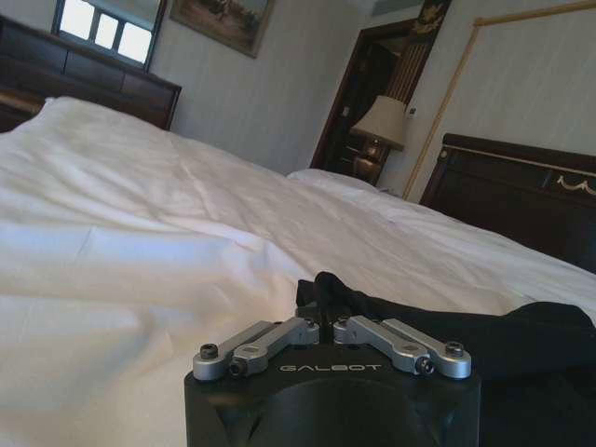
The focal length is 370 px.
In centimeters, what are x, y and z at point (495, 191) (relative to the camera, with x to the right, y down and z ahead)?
(112.3, -21.6, 209.4)

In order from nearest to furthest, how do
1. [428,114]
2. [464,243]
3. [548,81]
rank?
[464,243], [548,81], [428,114]

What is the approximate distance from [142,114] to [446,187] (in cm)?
227.1

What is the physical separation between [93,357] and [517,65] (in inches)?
104.70

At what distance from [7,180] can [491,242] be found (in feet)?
3.542

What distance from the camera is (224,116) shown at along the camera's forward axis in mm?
3496

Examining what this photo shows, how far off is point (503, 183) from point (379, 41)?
2252 mm

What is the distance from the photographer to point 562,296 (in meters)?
0.818

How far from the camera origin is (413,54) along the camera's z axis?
116.53 inches

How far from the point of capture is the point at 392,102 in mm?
2644

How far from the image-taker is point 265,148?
3.772 metres

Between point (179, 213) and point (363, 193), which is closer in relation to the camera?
point (179, 213)

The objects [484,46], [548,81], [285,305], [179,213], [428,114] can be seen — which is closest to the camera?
[285,305]

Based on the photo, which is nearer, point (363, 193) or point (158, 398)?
point (158, 398)

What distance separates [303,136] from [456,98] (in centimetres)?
173.8

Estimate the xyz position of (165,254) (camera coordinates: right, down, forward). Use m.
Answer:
(-0.114, 0.022, 0.309)

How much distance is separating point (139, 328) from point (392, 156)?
2922mm

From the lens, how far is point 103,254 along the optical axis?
0.922 ft

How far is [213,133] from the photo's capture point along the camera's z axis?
3.502 m

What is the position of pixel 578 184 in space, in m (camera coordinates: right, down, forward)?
(1.335, -0.212, 1.743)

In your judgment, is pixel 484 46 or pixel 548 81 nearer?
pixel 548 81

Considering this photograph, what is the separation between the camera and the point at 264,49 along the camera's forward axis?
344.5 centimetres

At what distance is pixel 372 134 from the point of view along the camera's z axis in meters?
2.649
